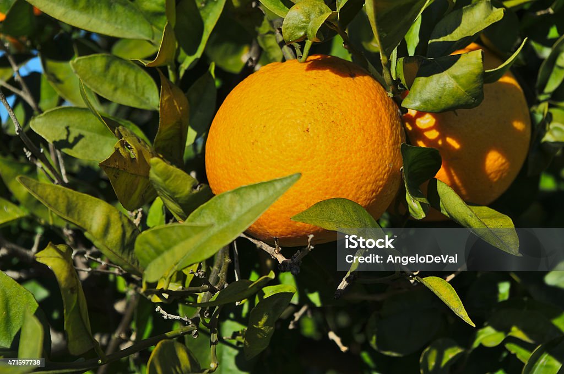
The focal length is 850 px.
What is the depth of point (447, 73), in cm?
35.7
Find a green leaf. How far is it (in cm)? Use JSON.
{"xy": [91, 220], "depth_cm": 33.4}
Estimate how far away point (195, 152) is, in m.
0.46
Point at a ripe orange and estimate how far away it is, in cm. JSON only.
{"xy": [307, 142], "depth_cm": 34.9}
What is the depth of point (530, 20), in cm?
48.0
